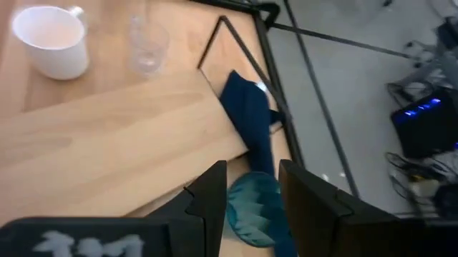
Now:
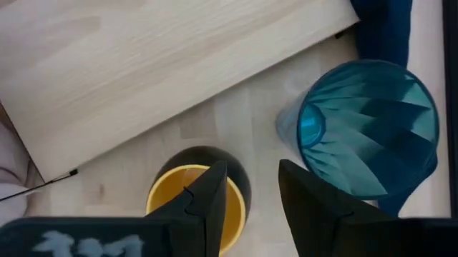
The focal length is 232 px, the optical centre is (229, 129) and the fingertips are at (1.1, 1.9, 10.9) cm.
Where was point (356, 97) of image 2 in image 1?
[252, 193]
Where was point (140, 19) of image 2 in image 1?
[108, 141]
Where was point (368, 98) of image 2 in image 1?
[259, 193]
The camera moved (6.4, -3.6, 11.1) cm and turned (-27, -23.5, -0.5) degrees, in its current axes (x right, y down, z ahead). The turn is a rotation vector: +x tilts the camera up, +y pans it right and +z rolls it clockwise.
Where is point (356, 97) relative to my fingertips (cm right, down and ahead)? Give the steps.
Same point in image 1: (252, 193)
Lens distortion: small
Without the rotation = (252, 193) rotated by (27, 23.5, 0.5) degrees = (359, 82)
Disparity in y = 82 − 97 = -15 px
Pixels from centre = 82 − 129 = -47 px
Depth = (focal length × move down − pixels from centre × move ahead) ÷ disparity = (232 × (-3.6) − (-47) × 11.1) ÷ (-15) = (-835.2 − (-521.7)) ÷ (-15) = -313.5 ÷ (-15) = 20.9 cm
Right of the camera = (x − centre x) × depth ÷ focal length = (356 − 229) × 20.9 ÷ 232 = 11.4 cm
Down from the camera = (y − centre y) × depth ÷ focal length = (97 − 129) × 20.9 ÷ 232 = -2.9 cm
From the fingertips = (right, down, depth) − fingertips = (11.4, -2.9, 20.9) − (1.1, 1.9, 10.9) = (10.3, -4.8, 10.0) cm
Would closing now pinch that exact spot? no
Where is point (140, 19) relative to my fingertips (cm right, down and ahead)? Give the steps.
Same point in image 1: (108, 141)
Lens distortion: small
Without the rotation = (108, 141) rotated by (27, 23.5, 0.5) degrees = (209, 29)
Disparity in x = 209 − 140 = 69 px
Pixels from centre = 209 − 229 = -20 px
Depth = (focal length × move right − pixels from centre × move ahead) ÷ disparity = (232 × 6.4 − (-20) × 11.1) ÷ 69 = (1484.8 − (-222)) ÷ 69 = 1706.8 ÷ 69 = 24.7 cm
Right of the camera ≈ -9.6 cm
Down from the camera ≈ -11.8 cm
From the fingertips = (right, down, depth) − fingertips = (-9.6, -11.8, 24.7) − (1.1, 1.9, 10.9) = (-10.7, -13.7, 13.8) cm
Would closing now pinch that exact spot? no
